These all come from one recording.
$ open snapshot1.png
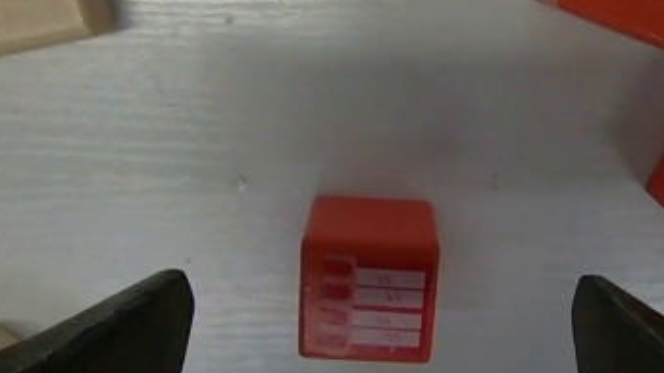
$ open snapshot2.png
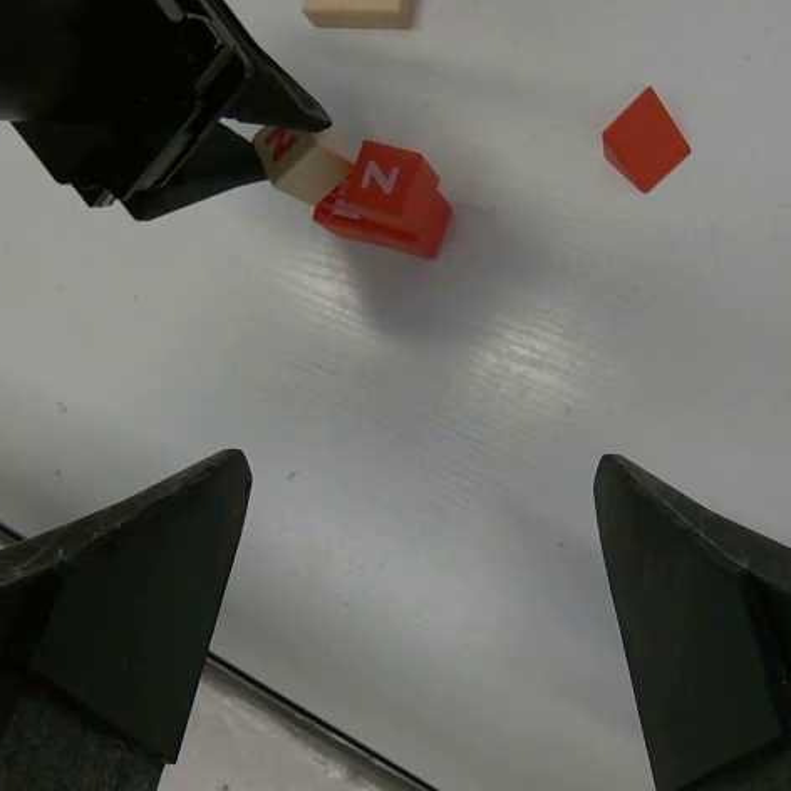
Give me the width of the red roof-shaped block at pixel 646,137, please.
3.2 cm
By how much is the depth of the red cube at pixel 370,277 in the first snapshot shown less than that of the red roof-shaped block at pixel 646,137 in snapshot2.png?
13.6 cm
